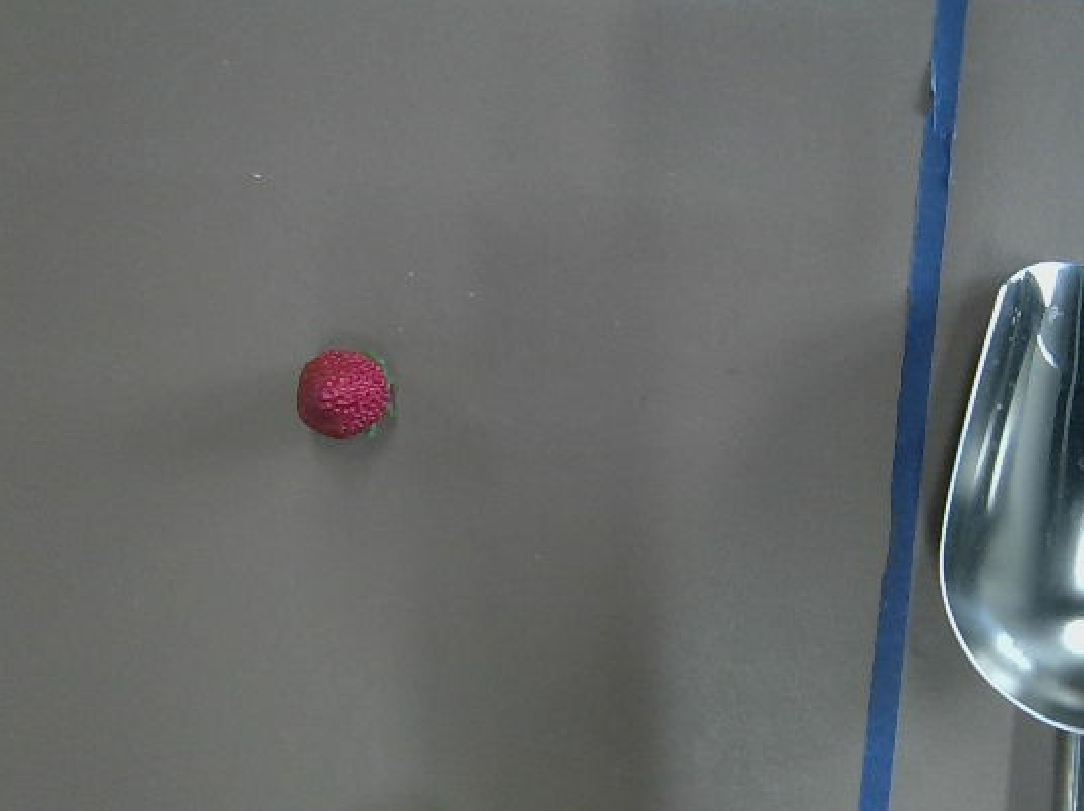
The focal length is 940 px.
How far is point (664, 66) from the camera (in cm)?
32.6
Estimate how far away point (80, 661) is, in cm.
36.1
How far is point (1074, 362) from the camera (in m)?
0.305
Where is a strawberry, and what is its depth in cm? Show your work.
Pixel: (344, 387)
Endpoints: (297, 393), (391, 393)
Span in pixels = 391 − 297 = 94 px
Real span ≈ 3.1 cm
Depth = focal length × real span / span in pixels = 940 × 3.1 / 94 = 31.0 cm
